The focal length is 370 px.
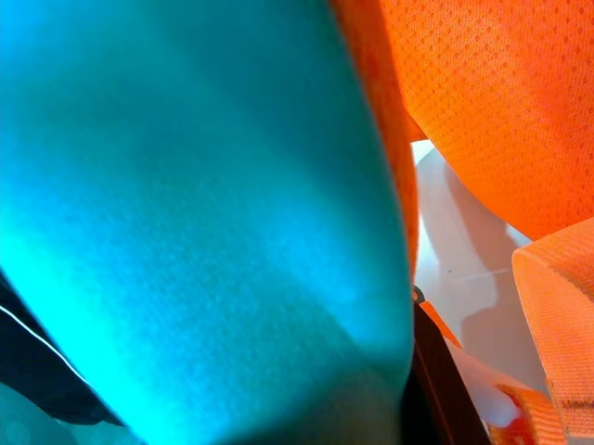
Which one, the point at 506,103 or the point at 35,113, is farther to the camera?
the point at 506,103

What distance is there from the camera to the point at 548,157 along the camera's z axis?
16.8cm

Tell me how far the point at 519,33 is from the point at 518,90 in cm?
2.3

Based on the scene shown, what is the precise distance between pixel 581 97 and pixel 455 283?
0.121 m

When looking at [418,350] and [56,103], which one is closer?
[56,103]

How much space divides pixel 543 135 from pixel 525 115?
1.2 centimetres

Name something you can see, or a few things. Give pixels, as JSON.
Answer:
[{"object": "teal shoulder strap", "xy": [186, 212]}]

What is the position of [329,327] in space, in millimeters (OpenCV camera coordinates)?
(6, 17, 61)

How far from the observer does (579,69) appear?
146mm

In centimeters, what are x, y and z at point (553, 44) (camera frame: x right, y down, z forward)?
(10.5, -7.2, 14.6)

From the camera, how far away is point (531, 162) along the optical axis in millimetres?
173

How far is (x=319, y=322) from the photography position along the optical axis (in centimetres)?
6.0

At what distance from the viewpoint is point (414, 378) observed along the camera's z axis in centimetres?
6.6

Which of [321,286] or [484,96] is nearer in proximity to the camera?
[321,286]

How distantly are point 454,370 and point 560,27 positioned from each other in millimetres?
149

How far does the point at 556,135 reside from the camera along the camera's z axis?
6.39 inches

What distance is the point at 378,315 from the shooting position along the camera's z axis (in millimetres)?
63

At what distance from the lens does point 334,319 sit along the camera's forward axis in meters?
0.061
